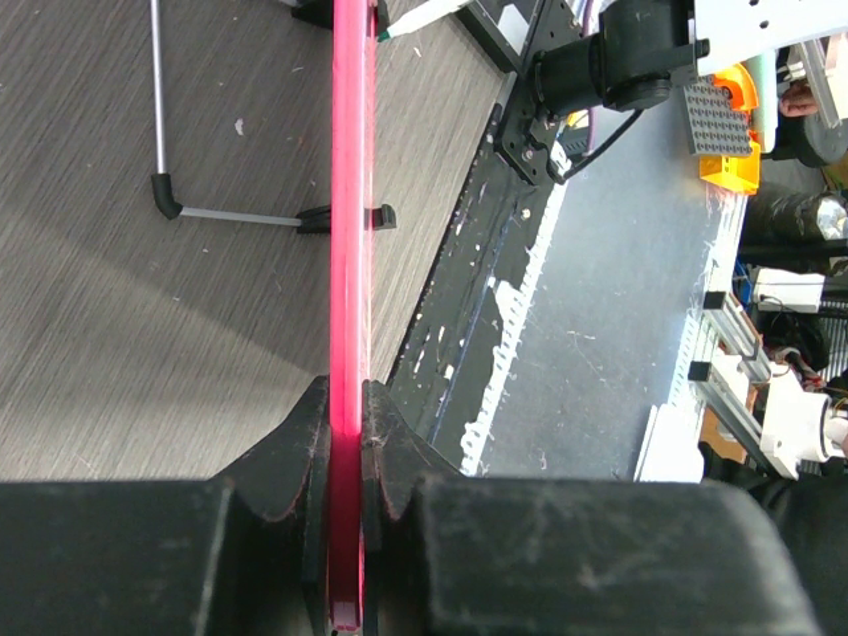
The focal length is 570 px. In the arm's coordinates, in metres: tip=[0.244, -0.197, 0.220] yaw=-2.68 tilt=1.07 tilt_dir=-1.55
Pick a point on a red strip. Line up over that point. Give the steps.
Red strip: at (351, 153)
Spot straight below the gripper: (115, 366)
Error right in the image ≈ -0.027 m (as if seen from straight overhead; perspective puts the point's pixel right of the landing spot)
Error up in the image ≈ 0.047 m
Image right, in the arm's axes = (cos(yaw), sin(yaw)) = (cos(-2.68), sin(-2.68)) = (-0.895, -0.445)
Image up, in the arm's axes = (-sin(yaw), cos(yaw)) = (0.445, -0.895)
Move = error right × image right + error up × image up = -0.027 × (-0.895, -0.445) + 0.047 × (0.445, -0.895) = (0.045, -0.030) m
Target = tip + move = (0.244, -0.197) + (0.045, -0.030) = (0.289, -0.227) m
Distance to move = √(0.045² + (-0.030)²) = 0.054 m
Already lined up (within 0.02 m)? 0.054 ≥ 0.02, so no
